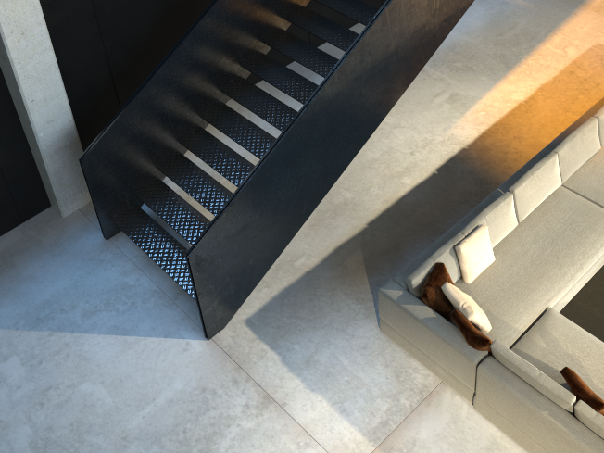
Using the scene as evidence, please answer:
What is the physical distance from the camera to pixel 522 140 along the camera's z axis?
910 centimetres

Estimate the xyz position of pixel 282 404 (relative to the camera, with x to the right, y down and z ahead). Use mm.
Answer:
(-162, 1437, 7156)

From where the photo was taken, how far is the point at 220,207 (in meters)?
8.09

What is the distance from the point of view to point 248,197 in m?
6.98

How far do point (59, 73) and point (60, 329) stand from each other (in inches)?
93.7

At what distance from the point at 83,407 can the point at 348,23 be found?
605 centimetres

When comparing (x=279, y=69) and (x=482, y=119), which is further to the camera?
(x=482, y=119)

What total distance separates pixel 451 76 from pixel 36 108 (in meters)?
5.01

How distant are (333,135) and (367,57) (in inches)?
30.5

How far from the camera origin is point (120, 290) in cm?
812

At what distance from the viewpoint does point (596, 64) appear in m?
9.93

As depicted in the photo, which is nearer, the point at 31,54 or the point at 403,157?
the point at 31,54

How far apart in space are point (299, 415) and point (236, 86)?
3441 millimetres

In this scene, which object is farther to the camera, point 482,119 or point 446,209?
point 482,119

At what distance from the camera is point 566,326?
695 centimetres

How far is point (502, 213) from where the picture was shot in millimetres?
7498

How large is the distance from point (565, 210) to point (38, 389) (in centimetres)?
502

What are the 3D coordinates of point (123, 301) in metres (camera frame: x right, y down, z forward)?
(-1.69, 0.69, 8.03)

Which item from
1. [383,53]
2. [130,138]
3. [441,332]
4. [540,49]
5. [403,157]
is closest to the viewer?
[441,332]

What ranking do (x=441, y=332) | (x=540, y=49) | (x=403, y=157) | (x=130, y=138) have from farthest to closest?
(x=540, y=49)
(x=403, y=157)
(x=130, y=138)
(x=441, y=332)

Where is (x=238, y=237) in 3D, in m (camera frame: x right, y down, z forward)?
(-0.55, 0.09, 7.17)

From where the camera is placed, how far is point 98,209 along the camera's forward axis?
27.2 feet

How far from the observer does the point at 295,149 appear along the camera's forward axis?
23.2ft
